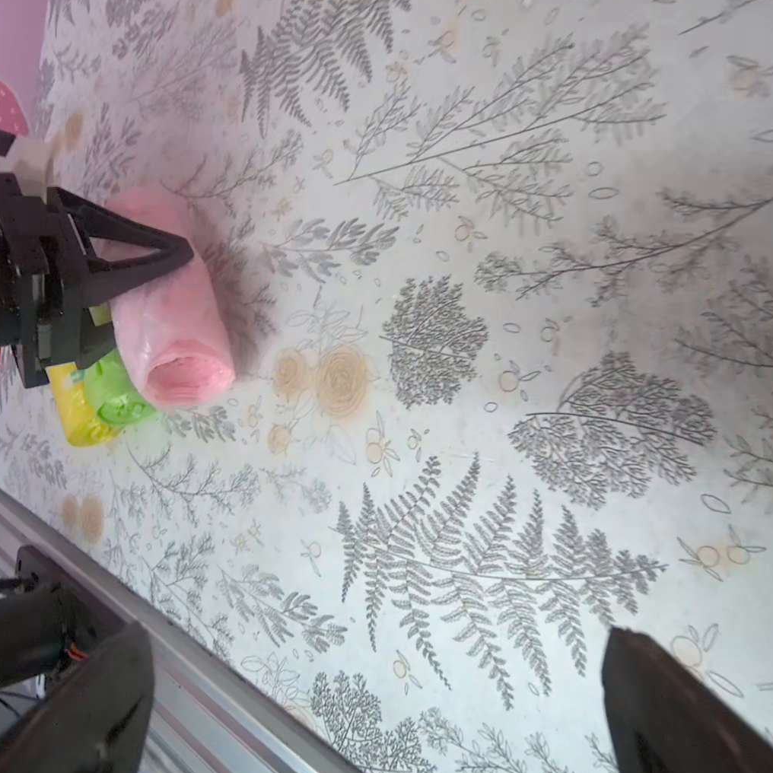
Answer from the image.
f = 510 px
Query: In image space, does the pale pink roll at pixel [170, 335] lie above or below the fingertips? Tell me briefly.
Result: In the photo, the pale pink roll at pixel [170, 335] is above the fingertips.
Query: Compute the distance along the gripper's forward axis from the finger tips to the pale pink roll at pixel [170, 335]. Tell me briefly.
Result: Around 20.7 centimeters to go.
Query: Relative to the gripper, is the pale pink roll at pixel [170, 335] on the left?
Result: yes
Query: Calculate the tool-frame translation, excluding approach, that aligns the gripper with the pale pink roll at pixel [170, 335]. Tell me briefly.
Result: You'd move 11.6 centimeters left and 2.2 centimeters down.
